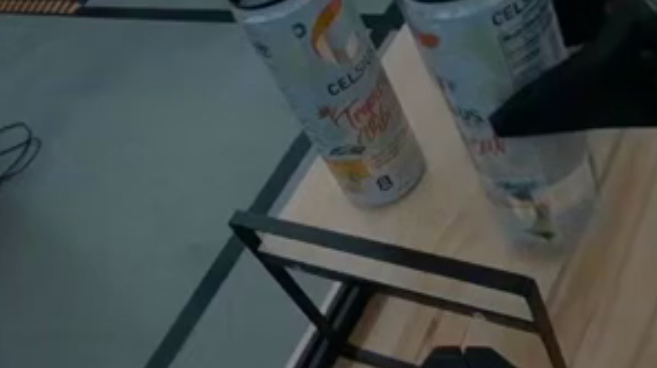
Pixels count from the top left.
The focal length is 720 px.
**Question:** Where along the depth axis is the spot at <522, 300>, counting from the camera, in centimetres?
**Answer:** About 34.4cm.

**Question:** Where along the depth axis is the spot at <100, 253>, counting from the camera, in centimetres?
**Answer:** About 216.5cm.

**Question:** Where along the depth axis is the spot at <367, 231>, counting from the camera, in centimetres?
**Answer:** About 44.2cm.

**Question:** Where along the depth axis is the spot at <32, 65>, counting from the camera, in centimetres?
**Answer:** About 314.6cm.

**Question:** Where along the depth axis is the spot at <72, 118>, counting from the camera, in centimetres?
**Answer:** About 273.2cm.

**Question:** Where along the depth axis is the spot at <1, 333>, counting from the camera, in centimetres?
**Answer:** About 210.9cm.

